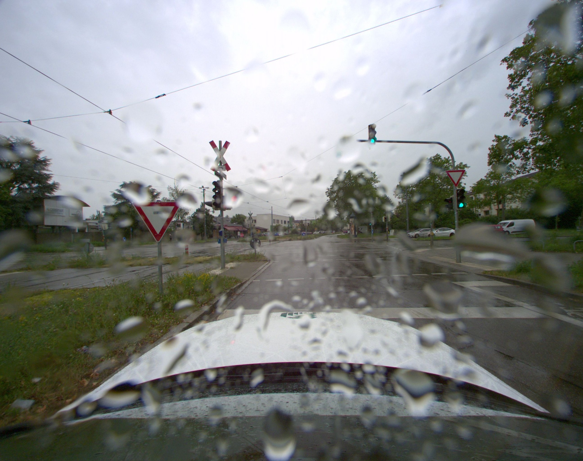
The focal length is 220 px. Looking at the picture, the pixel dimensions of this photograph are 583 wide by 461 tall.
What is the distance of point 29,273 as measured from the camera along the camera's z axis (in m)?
9.16

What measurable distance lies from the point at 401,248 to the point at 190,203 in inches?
1850

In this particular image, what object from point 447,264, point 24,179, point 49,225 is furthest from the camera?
point 49,225

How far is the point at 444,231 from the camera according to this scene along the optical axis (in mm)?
29834

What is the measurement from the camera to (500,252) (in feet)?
36.2

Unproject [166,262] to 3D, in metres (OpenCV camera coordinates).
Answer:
(-6.54, 1.67, 11.07)

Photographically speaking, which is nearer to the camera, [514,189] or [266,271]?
[266,271]

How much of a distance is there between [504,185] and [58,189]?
7775 cm

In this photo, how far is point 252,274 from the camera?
763 centimetres

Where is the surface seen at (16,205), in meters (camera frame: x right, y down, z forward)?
(-42.47, -3.50, 33.26)

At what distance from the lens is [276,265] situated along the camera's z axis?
956cm

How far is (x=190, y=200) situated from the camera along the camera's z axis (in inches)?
1998

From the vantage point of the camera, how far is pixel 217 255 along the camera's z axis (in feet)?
37.4

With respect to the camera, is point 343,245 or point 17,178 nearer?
point 343,245

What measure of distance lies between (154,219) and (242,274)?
13.1 ft

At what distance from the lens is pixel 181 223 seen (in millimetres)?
41864

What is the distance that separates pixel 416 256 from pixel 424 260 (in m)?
1.68

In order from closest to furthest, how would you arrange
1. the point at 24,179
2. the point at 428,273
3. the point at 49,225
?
the point at 428,273, the point at 24,179, the point at 49,225

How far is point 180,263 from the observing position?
1083cm

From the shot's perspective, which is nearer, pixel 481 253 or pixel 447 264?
pixel 447 264

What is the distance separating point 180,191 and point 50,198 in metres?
21.2

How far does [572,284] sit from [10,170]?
2291 inches

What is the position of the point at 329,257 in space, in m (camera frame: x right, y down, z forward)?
(1.85, 1.54, 11.95)
